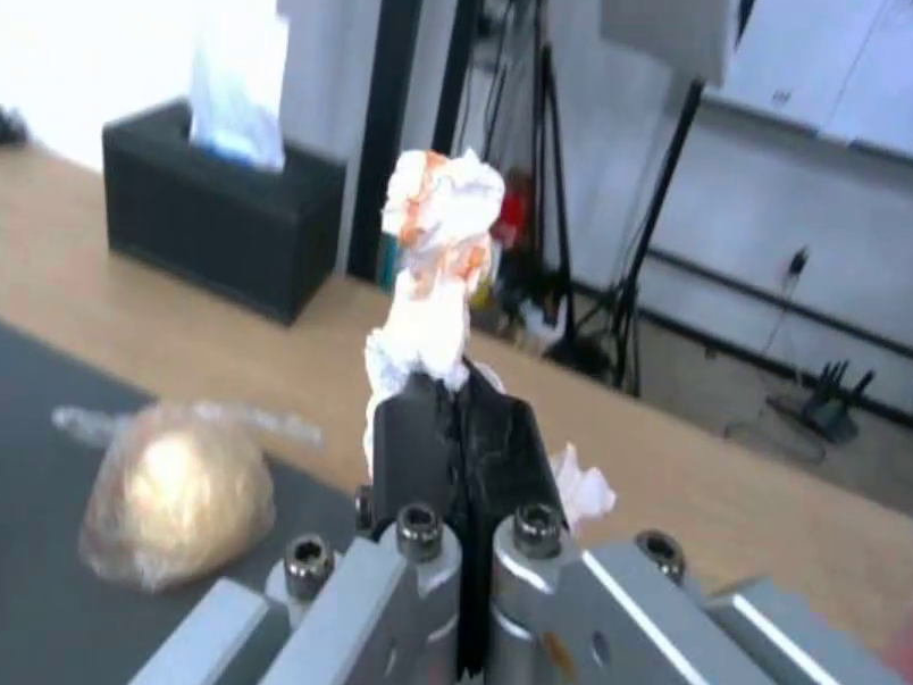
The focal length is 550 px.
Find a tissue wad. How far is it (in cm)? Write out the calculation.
Position in the image: (182, 502)
Opposite edges: (97, 476), (265, 532)
Size in pixels = sqrt((265 - 97)^2 + (532 - 476)^2) = 177 px
Actual size: about 10.1 cm
Depth = focal length * actual size / size in pixels = 550 * 10.1 / 177 = 31.4 cm
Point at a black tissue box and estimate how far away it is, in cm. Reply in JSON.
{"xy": [234, 227], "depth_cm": 50.7}
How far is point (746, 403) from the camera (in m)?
2.384
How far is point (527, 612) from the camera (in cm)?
9.3
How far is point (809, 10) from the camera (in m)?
1.994
